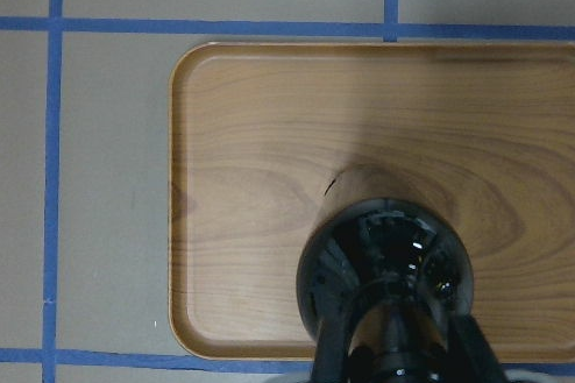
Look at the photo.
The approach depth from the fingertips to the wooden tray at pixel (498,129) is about 23 cm.
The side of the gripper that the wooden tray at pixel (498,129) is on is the right.
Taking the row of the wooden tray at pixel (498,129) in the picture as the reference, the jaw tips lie below it.
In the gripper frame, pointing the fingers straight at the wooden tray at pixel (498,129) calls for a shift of 9 cm to the right and 5 cm up.
